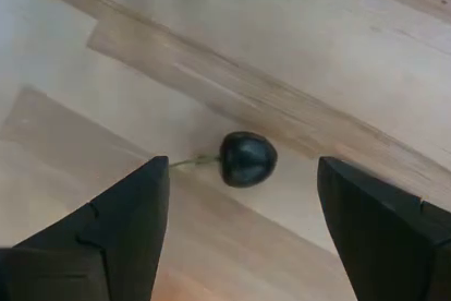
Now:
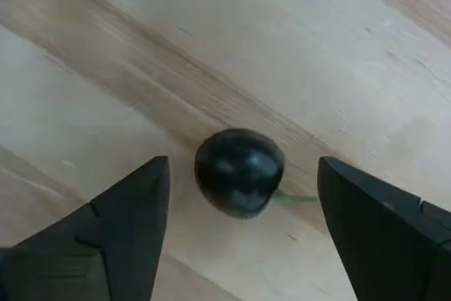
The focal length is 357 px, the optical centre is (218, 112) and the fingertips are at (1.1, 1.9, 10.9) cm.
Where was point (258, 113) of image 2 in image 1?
[274, 88]
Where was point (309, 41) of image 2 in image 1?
[311, 31]
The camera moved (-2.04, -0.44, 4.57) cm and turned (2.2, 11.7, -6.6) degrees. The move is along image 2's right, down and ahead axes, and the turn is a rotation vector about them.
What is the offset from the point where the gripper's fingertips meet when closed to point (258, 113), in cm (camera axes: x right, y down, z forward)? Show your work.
In image 1: (274, 88)
Lens distortion: small
Corrected for the turn = (274, 88) rotated by (-2.2, -11.7, 6.6) degrees = (202, 104)
Disparity in x = 202 - 258 = -56 px
Pixels from centre = 202 - 218 = -16 px
Depth = (focal length * move right - pixels from centre * move ahead) / disparity = (357 * (-2.04) - (-16) * 4.57) / (-56) = (-728.28 - (-73.12)) / (-56) = -655.16 / (-56) = 11.7 cm
Right of the camera = (x - centre x) * depth / focal length = (258 - 218) * 11.7 / 357 = 1.3 cm
Down from the camera = (y - centre y) * depth / focal length = (113 - 112) * 11.7 / 357 = 0.0 cm
Offset = (right, down, depth) - fingertips = (1.3, 0.0, 11.7) - (1.1, 1.9, 10.9) = (0.2, -1.9, 0.8) cm
Is that point where the fingertips would close? maybe
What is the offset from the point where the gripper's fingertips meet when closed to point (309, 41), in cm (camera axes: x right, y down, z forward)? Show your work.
In image 1: (311, 31)
Lens distortion: small
Corrected for the turn = (311, 31) rotated by (-2.2, -11.7, 6.6) degrees = (243, 54)
Disparity in x = 243 - 309 = -66 px
Pixels from centre = 243 - 218 = 25 px
Depth = (focal length * move right - pixels from centre * move ahead) / disparity = (357 * (-2.04) - 25 * 4.57) / (-66) = (-728.28 - 114.25) / (-66) = -842.53 / (-66) = 12.8 cm
Right of the camera = (x - centre x) * depth / focal length = (309 - 218) * 12.8 / 357 = 3.3 cm
Down from the camera = (y - centre y) * depth / focal length = (41 - 112) * 12.8 / 357 = -2.5 cm
Offset = (right, down, depth) - fingertips = (3.3, -2.5, 12.8) - (1.1, 1.9, 10.9) = (2.2, -4.4, 1.9) cm
Is that point where the fingertips would close? no
